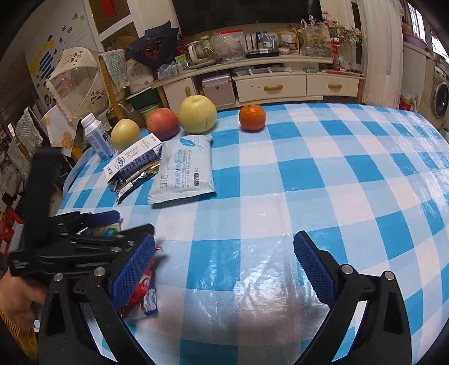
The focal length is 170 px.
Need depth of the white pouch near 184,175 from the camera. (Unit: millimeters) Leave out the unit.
238
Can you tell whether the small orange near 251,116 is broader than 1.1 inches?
yes
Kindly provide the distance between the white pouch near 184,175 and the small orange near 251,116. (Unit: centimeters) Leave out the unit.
15.6
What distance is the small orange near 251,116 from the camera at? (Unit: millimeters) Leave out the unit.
284
